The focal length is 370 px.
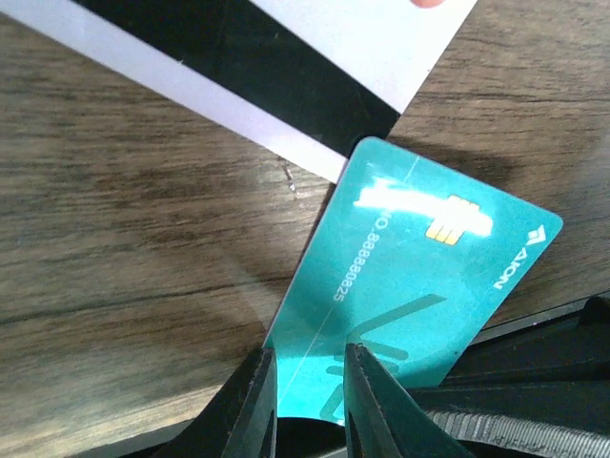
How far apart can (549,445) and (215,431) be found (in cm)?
8.0

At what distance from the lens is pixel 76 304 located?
6.9 cm

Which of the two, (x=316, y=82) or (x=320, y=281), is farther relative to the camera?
(x=320, y=281)

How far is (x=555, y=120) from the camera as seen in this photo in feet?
0.304

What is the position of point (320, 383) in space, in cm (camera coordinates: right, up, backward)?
(0.3, -4.3, -10.5)

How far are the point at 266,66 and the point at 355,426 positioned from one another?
0.079 metres

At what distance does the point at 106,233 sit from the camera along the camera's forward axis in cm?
6.4

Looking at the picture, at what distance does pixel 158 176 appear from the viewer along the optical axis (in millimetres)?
63

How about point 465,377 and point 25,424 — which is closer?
point 25,424

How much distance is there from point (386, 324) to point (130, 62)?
0.079 m

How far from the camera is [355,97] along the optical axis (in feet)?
0.225

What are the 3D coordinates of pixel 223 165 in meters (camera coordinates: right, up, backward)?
(-0.015, 0.012, -0.066)

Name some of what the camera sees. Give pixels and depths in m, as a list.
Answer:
- teal credit card (419, 277): 0.090 m

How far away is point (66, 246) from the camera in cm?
6.3

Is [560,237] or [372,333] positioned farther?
[560,237]

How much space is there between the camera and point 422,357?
0.342 ft

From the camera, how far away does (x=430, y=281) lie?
91mm

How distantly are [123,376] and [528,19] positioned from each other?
0.114 m
